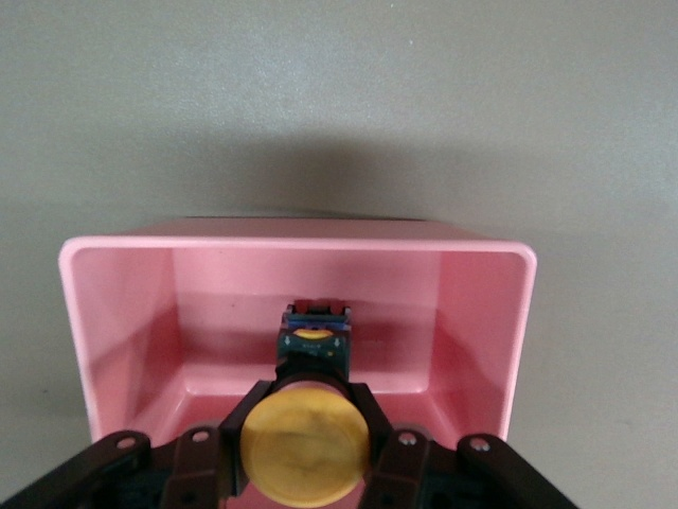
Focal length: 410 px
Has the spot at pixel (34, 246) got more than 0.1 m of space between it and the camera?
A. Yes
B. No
A
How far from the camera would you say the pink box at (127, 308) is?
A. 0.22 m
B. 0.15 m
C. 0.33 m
B
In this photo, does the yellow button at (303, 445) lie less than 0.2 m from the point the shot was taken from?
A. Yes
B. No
A
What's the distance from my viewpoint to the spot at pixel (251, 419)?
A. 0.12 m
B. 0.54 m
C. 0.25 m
A
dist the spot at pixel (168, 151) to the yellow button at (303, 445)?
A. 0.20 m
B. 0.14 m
B
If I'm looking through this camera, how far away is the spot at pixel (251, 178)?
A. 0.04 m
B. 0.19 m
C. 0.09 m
B
